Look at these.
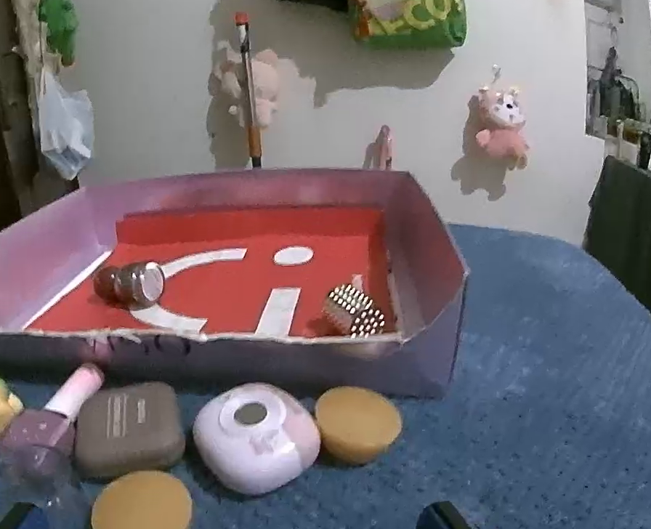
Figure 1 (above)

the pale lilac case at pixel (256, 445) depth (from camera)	151 millimeters
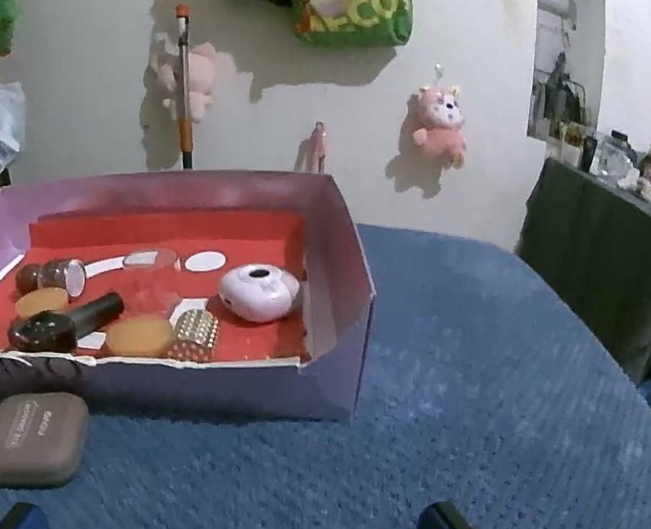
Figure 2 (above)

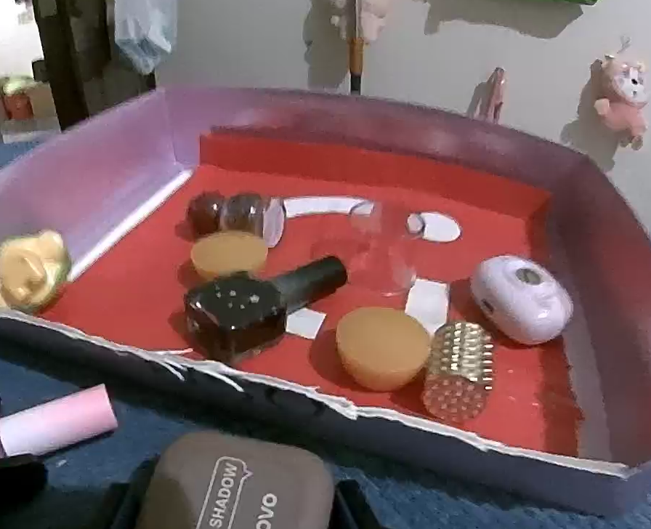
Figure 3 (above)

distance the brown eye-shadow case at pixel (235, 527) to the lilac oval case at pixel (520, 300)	155 millimeters
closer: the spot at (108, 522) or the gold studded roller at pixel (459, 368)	the spot at (108, 522)
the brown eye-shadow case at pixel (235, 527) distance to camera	86 millimeters
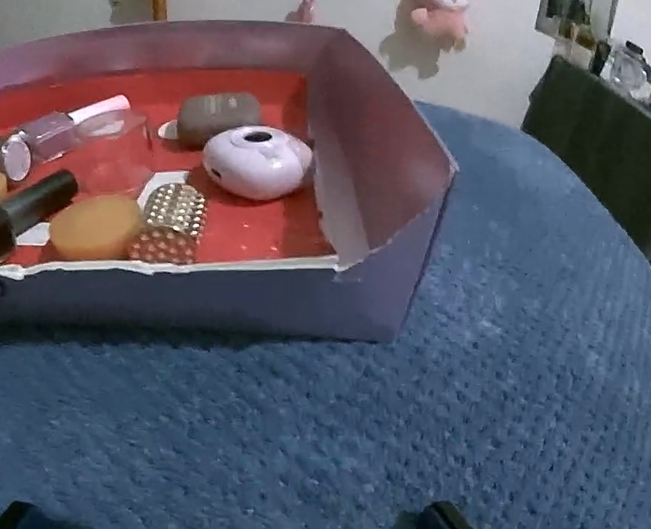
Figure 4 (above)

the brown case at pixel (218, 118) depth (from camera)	236 millimeters
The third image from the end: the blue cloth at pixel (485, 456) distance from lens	189 millimeters
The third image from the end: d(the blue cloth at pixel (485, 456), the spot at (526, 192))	1453 millimeters
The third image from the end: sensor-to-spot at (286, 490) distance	160 millimeters
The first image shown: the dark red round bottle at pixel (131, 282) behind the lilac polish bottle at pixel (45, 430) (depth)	137 millimeters
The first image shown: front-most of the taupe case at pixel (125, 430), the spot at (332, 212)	the taupe case at pixel (125, 430)
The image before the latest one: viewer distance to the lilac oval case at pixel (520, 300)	187 millimeters
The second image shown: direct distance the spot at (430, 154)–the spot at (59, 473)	1308 millimeters
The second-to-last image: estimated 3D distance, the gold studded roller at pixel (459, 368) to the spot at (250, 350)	81 millimeters
